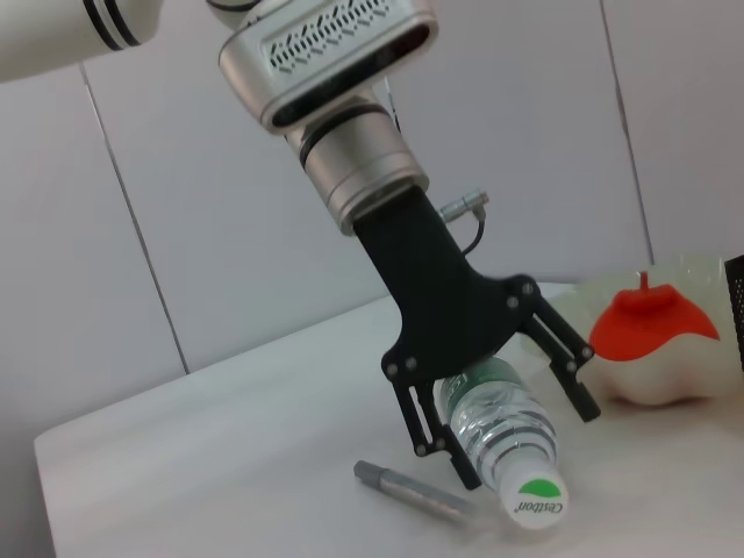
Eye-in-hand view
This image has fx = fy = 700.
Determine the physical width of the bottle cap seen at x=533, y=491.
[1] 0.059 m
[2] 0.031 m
2
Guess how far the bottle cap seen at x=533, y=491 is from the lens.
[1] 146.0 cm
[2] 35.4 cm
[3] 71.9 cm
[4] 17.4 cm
2
